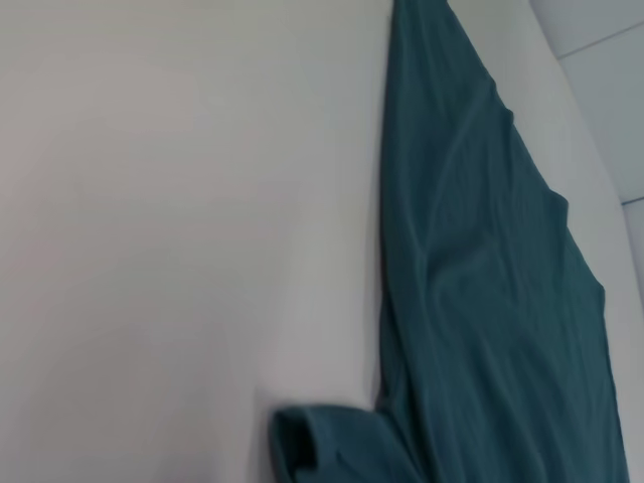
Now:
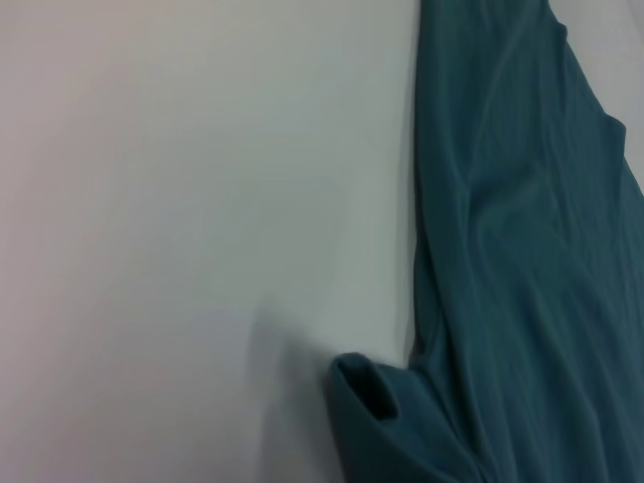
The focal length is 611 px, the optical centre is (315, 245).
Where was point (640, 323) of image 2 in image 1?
[584, 381]
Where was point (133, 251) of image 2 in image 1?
[155, 298]
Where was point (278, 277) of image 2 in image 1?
[267, 324]
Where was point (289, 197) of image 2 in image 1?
[276, 258]
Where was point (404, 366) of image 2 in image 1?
[371, 407]
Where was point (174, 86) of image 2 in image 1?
[188, 166]
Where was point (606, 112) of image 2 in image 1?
[550, 188]
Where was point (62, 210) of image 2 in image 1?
[104, 265]
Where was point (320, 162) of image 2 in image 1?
[301, 228]
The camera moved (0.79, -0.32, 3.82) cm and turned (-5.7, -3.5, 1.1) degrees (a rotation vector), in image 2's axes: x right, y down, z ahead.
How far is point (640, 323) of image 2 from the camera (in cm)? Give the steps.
In image 1: (584, 381)
Lens distortion: small
Corrected for the turn = (584, 381) rotated by (5.7, 3.5, -1.1) degrees = (627, 316)
Disparity in x = 627 − 640 = -13 px
Pixels from centre = 627 − 315 = 312 px
Depth = (focal length × move right − pixels from centre × move ahead) ÷ disparity = (611 × 0.79 − 312 × 3.82) ÷ (-13) = (482.69 − 1191.84) ÷ (-13) = -709.15 ÷ (-13) = 54.5 cm
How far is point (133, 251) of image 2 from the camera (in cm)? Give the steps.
In image 1: (155, 298)
Lens distortion: small
Corrected for the turn = (155, 298) rotated by (5.7, 3.5, -1.1) degrees = (195, 239)
Disparity in x = 195 − 133 = 62 px
Pixels from centre = 195 − 315 = -120 px
Depth = (focal length × move right − pixels from centre × move ahead) ÷ disparity = (611 × 0.79 − (-120) × 3.82) ÷ 62 = (482.69 − (-458.4)) ÷ 62 = 941.09 ÷ 62 = 15.2 cm
